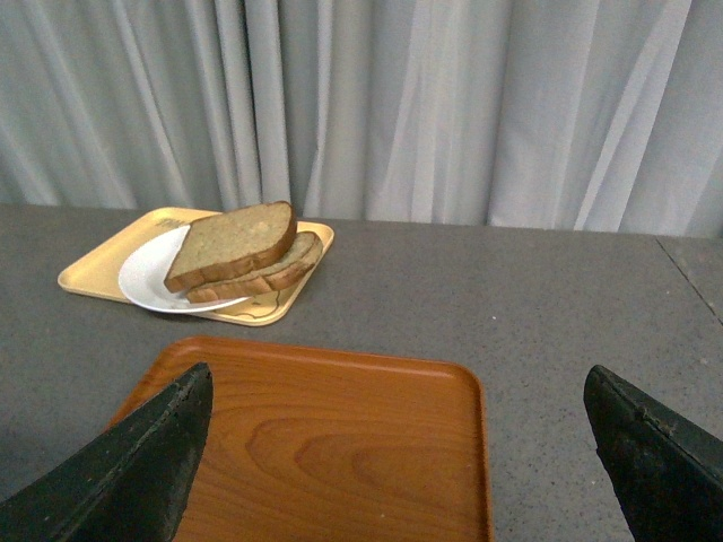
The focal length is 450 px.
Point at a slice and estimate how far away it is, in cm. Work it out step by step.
Location: (227, 245)
Edges: (174, 258), (295, 228)
Apparent size = √((295 - 174)² + (258 - 228)²) = 125 px
Physical size ≈ 14.1 cm
Depth = focal length × physical size / apparent size = 450 × 14.1 / 125 = 50.8 cm
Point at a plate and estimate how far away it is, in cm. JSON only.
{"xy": [141, 276], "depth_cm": 54.9}
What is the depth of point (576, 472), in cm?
34.1
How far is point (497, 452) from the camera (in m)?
0.357
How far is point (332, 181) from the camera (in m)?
0.681
